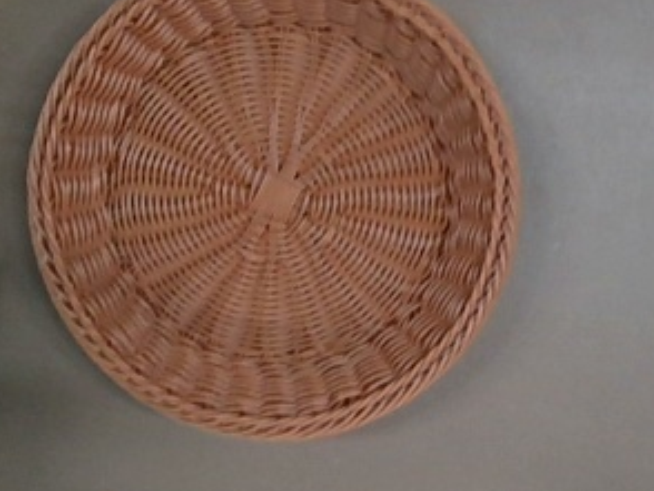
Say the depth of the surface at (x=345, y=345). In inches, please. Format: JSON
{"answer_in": 22}
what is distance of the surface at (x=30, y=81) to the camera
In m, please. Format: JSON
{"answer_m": 0.56}
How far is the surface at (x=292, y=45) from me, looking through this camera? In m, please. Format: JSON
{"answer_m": 0.54}
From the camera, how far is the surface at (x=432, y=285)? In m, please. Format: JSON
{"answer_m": 0.55}
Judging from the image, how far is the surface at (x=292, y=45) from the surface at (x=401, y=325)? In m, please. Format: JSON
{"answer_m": 0.19}
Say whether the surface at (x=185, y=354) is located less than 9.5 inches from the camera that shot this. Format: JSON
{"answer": false}
